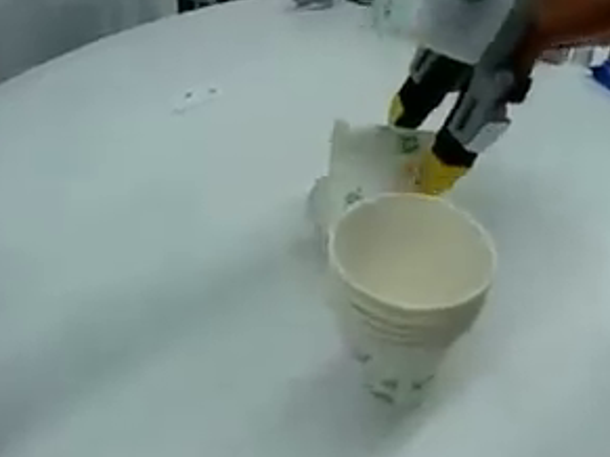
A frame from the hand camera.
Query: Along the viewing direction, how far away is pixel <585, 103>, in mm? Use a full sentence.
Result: Measured from the camera, pixel <585, 103> is 588 mm away.
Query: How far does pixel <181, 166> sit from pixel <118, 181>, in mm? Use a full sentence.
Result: Pixel <118, 181> and pixel <181, 166> sit about 69 mm from each other.
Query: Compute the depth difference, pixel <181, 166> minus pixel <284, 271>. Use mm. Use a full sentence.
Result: The distance from the camera to pixel <181, 166> minus the distance to pixel <284, 271> comes out to 120 mm.
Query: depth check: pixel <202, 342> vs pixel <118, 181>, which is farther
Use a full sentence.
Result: Of pixel <202, 342> and pixel <118, 181>, the camera is farther from pixel <118, 181>.
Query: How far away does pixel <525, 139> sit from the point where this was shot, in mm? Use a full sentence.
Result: Measured from the camera, pixel <525, 139> is 476 mm away.
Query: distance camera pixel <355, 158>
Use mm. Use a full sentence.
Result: The distance between the camera and pixel <355, 158> comes out to 328 mm.
